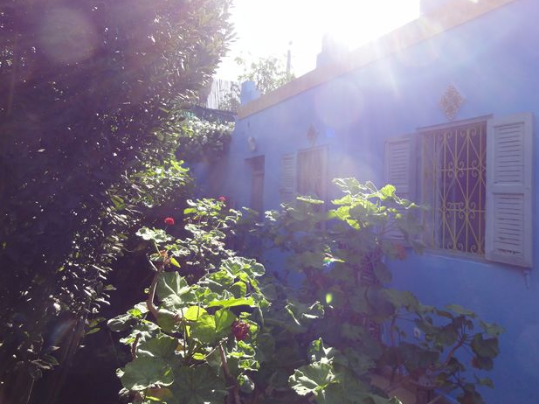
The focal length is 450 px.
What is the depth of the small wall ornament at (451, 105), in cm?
384.8
